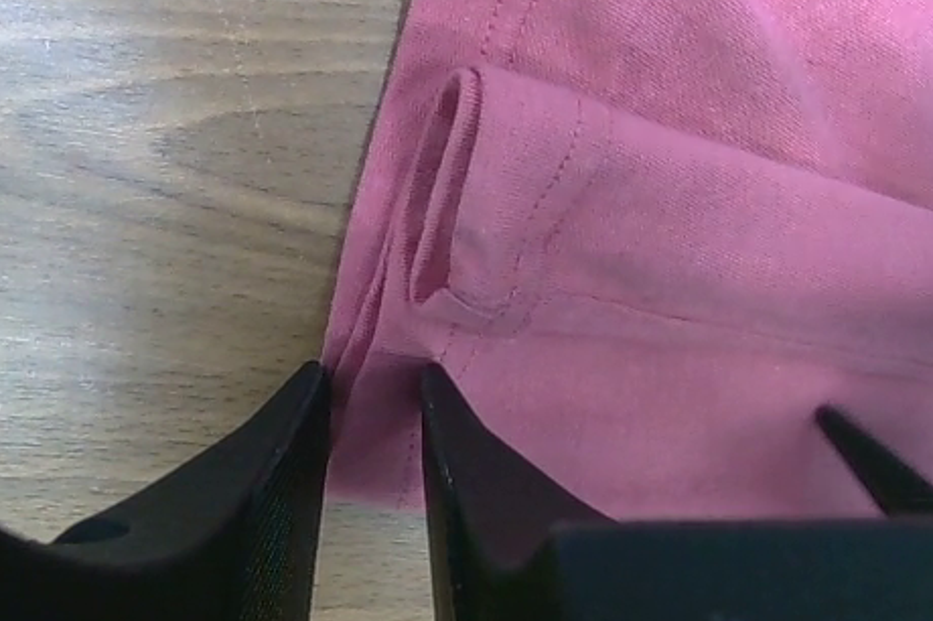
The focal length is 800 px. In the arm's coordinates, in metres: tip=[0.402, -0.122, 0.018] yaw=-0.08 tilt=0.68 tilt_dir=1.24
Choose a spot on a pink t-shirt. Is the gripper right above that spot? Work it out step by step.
Pink t-shirt: at (723, 193)
Where the gripper would land: (369, 366)
Gap right in the image ≈ 0.069 m
Gap up in the image ≈ 0.032 m
Image right, in the arm's axes = (cos(yaw), sin(yaw)) = (cos(-0.08), sin(-0.08)) = (0.997, -0.080)
Image up, in the arm's axes = (-sin(yaw), cos(yaw)) = (0.080, 0.997)
Move = gap right × image right + gap up × image up = 0.069 × (0.997, -0.080) + 0.032 × (0.080, 0.997) = (0.071, 0.026) m
Target = tip + move = (0.402, -0.122) + (0.071, 0.026) = (0.473, -0.096) m
Length of the move = √(0.071² + 0.026²) = 0.076 m
Lined up (within 0.02 m)? 0.076 ≥ 0.02, so no
